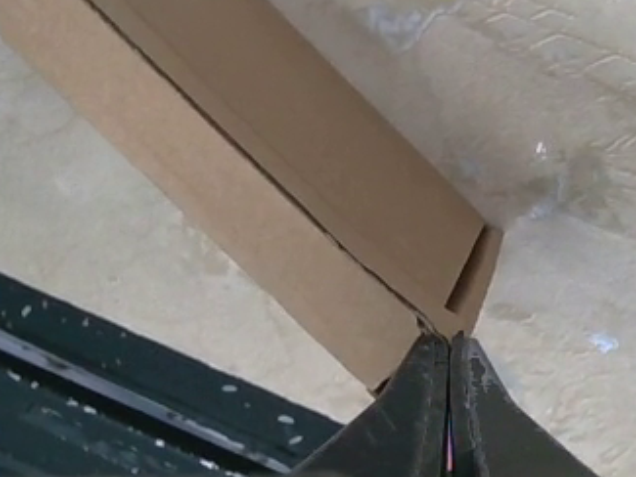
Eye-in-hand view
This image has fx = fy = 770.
how far between point x=499, y=427 and point x=153, y=2
Answer in metres.

about 0.134 meters

Am I right that point x=134, y=403 is closer to the camera than point x=562, y=286, or not?

no

Check whether point x=204, y=208 lies at a greater depth than point x=499, y=427.

yes

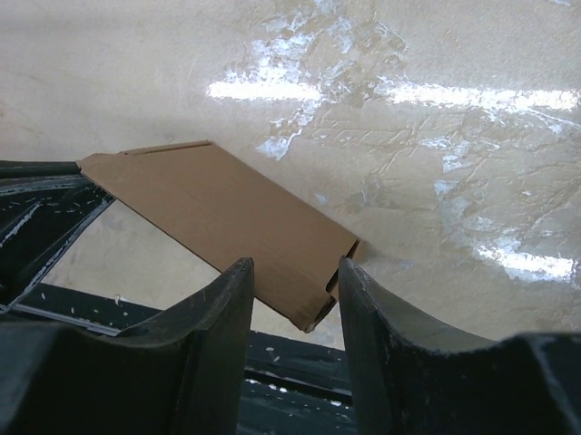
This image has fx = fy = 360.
how far between point x=551, y=178 and point x=222, y=242
Answer in metres.

about 0.186 meters

Am I right that point x=459, y=173 is closer to the camera than point x=222, y=242, or not?

no

Check whether point x=368, y=119 lies at a greater depth than point x=65, y=193.

yes

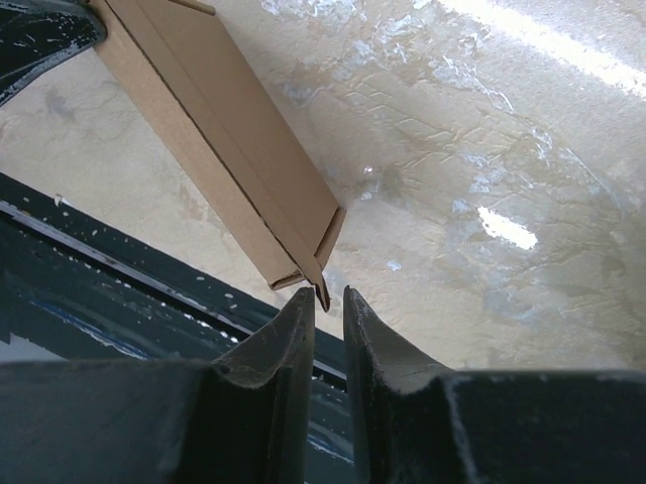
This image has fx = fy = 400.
how far between point x=67, y=41 and point x=226, y=58
Answer in metres.

about 0.072 meters

Am I right that point x=493, y=242 is closer to the camera than point x=436, y=48, or not?

no

Check whether point x=355, y=224 lies at a greater depth than point x=95, y=311.

no

